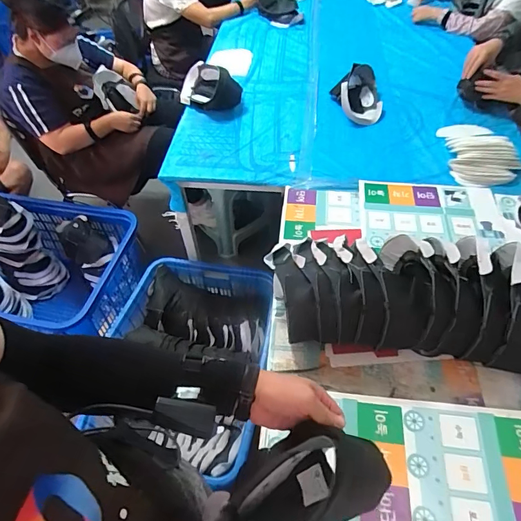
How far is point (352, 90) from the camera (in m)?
1.437
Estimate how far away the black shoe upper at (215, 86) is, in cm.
154.5
